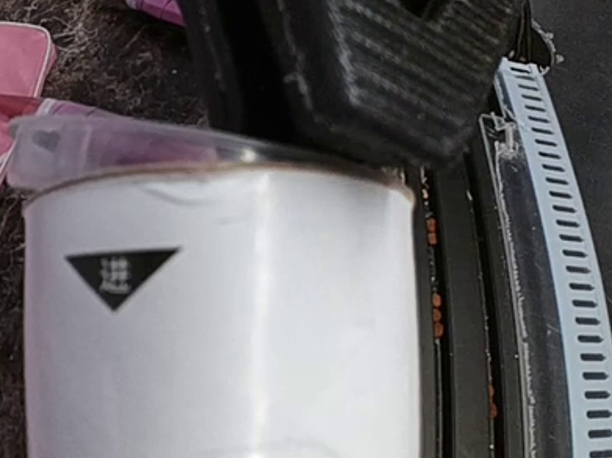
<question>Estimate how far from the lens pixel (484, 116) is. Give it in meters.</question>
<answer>Approximately 0.355 m.</answer>
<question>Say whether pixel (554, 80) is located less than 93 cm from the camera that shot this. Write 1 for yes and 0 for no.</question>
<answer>1</answer>
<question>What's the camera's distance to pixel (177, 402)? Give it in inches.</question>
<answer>It's 2.1 in away.</answer>
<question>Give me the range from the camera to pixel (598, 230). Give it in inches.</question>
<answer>Estimated at 12.6 in.</answer>
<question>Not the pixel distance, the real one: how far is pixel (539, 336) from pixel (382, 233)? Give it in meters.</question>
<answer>Estimated: 0.249 m.</answer>
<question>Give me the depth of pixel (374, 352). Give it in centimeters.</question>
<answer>I'd say 6.2 cm.</answer>
